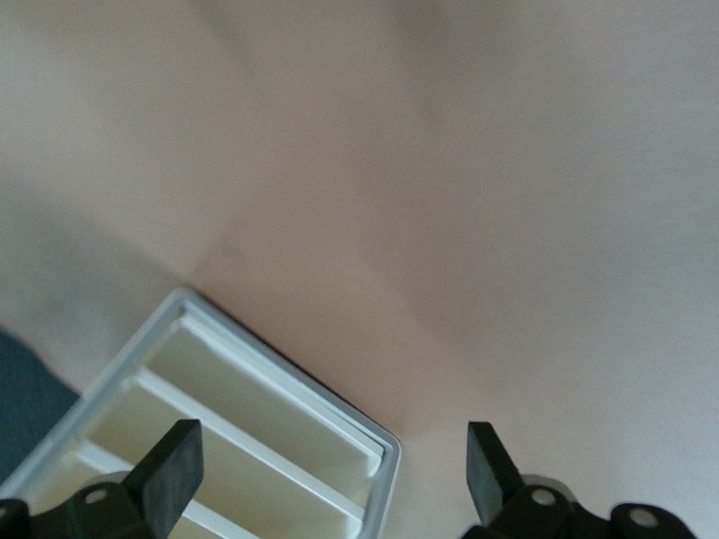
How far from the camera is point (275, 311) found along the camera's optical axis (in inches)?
15.98

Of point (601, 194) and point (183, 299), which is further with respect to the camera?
point (183, 299)

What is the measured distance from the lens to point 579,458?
0.402 m

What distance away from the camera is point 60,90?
0.321 meters

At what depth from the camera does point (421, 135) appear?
0.254 m

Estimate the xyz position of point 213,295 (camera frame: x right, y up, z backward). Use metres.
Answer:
(-0.136, -0.024, -0.420)

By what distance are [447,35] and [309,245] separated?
0.174 meters

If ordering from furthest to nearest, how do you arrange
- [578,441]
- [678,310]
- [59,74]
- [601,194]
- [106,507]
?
[578,441]
[59,74]
[678,310]
[601,194]
[106,507]

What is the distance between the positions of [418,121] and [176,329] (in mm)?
293

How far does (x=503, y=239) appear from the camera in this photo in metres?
0.280

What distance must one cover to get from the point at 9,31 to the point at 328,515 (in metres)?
0.466

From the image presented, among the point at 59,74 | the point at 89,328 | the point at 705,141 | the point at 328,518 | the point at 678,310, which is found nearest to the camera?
the point at 705,141

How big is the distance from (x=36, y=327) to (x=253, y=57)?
54.5 centimetres

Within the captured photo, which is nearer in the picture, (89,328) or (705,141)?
(705,141)

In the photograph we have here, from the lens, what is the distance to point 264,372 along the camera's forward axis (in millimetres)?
439

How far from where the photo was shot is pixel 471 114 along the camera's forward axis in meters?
0.238

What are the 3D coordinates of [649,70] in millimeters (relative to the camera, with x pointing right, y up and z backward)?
(130, 89, -199)

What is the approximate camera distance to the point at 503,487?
11.4cm

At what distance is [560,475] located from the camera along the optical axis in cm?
43.1

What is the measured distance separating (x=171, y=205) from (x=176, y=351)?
0.150 metres

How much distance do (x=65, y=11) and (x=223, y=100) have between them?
0.109 metres

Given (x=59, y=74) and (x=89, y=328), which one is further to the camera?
(x=89, y=328)

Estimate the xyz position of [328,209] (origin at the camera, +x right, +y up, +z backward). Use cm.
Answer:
(-2.1, 4.1, -31.1)
